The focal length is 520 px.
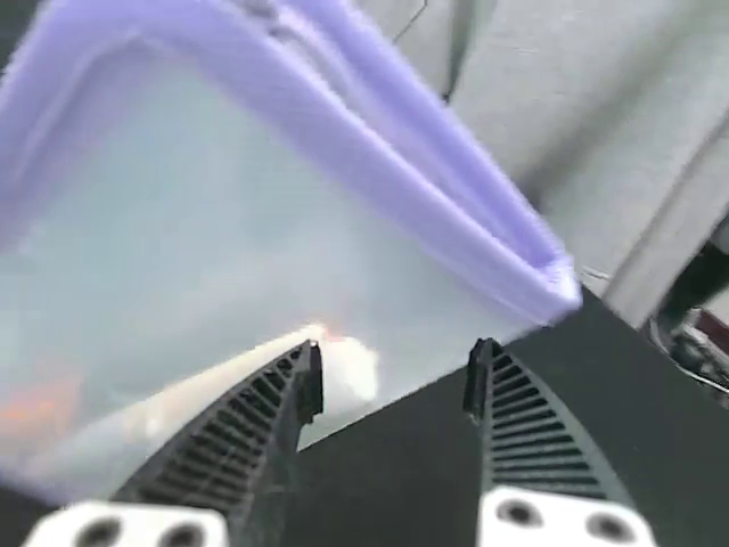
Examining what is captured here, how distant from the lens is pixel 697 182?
608 mm

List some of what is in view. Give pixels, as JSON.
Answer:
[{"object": "pouch", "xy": [227, 228]}]

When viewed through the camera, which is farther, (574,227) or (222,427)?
(574,227)

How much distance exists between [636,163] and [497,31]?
231mm

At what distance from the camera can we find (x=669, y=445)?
0.382 meters

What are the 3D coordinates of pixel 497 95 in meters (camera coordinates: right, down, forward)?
(0.168, -0.208, 0.624)

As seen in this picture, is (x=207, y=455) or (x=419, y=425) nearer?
(x=207, y=455)

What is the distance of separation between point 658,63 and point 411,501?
528 millimetres

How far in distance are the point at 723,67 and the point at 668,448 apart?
424mm

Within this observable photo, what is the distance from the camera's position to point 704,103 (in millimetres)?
572

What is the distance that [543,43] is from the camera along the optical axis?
1.897 feet

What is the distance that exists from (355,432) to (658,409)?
24.8cm

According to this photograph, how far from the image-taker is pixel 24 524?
24.4 cm

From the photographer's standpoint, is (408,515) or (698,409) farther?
(698,409)

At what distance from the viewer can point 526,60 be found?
593mm

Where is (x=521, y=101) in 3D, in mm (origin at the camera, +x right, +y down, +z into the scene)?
(195, -197, 616)

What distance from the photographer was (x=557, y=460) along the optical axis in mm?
90

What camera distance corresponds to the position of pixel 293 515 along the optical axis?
0.921ft
